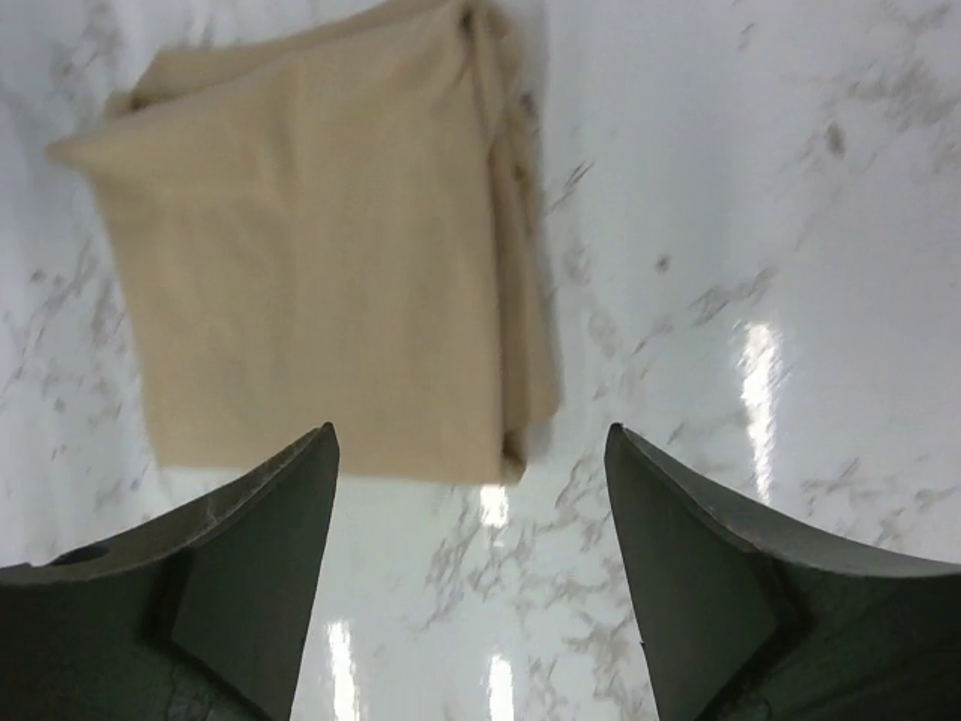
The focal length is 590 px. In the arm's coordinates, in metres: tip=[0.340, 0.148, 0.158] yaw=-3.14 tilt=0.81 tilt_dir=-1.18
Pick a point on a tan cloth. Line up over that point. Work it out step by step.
Tan cloth: pixel (319, 199)
Going straight down, the gripper lands at: (584, 368)
Error right in the picture ≈ -0.128 m
Error up in the picture ≈ 0.083 m
Picture right, in the arm's axes = (cos(yaw), sin(yaw)) = (cos(-3.14), sin(-3.14)) = (-1.000, -0.002)
Picture up, in the arm's axes = (-sin(yaw), cos(yaw)) = (0.002, -1.000)
Move = error right × picture right + error up × picture up = -0.128 × (-1.000, -0.002) + 0.083 × (0.002, -1.000) = (0.128, -0.083) m
Goal = tip + move = (0.340, 0.148) + (0.128, -0.083) = (0.468, 0.065) m
Distance to move = √(0.128² + (-0.083)²) = 0.153 m
Already lined up (within 0.02 m)? 0.153 ≥ 0.02, so no
